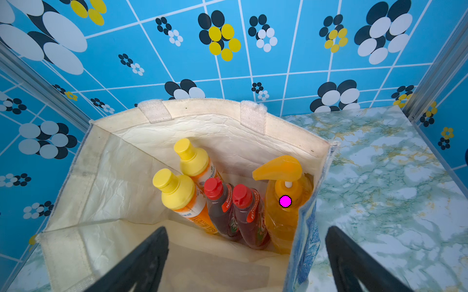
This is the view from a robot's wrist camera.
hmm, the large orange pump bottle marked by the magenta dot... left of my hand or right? right
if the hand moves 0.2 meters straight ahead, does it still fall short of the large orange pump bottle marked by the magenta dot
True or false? false
